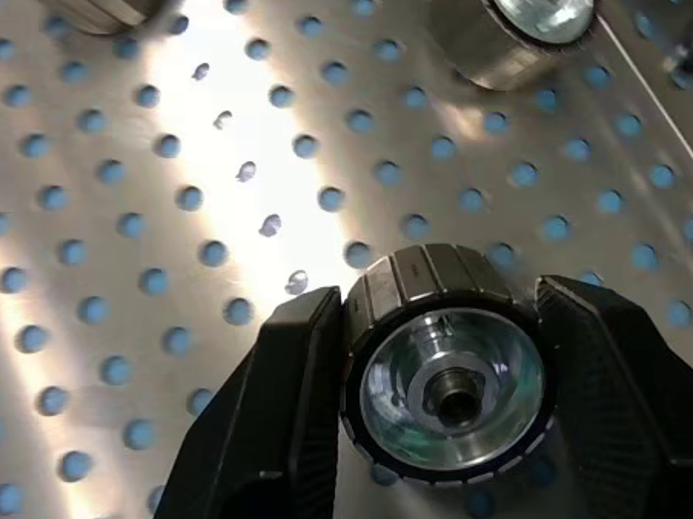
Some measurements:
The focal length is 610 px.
Edge to edge, the metal rollers spans 3 centimetres.
The distance between the lens and the metal rollers is 10 centimetres.
